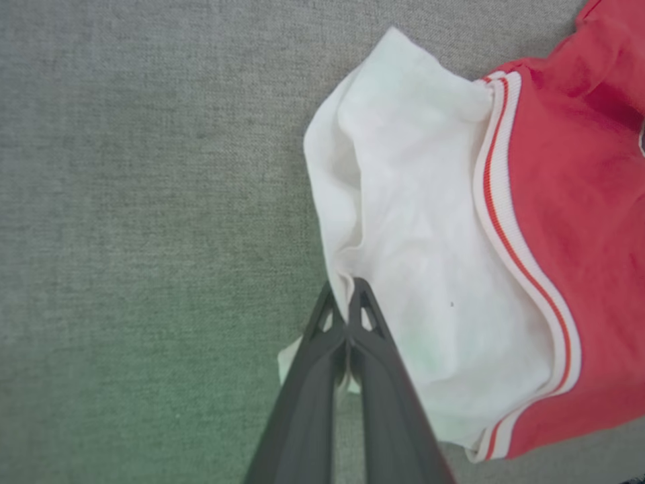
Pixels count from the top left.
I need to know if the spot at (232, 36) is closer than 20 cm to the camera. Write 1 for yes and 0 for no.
1

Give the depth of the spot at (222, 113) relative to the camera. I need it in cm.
The depth is 12.8 cm.

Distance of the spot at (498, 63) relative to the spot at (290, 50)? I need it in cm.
My estimate is 10.1 cm.

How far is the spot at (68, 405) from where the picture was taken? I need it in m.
Roughly 0.114 m from the viewpoint.

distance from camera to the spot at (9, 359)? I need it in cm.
Estimated at 11.4 cm.

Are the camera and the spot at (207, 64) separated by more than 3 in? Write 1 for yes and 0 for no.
1

